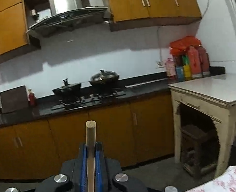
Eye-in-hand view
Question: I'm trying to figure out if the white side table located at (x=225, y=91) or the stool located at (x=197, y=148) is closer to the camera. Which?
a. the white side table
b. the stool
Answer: a

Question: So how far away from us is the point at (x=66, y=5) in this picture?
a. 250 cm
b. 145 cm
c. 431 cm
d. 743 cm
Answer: b

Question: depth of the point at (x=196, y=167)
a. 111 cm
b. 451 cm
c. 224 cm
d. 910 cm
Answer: a

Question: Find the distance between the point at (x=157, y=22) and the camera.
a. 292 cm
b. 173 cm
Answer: b

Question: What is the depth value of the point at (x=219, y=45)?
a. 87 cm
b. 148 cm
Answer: b

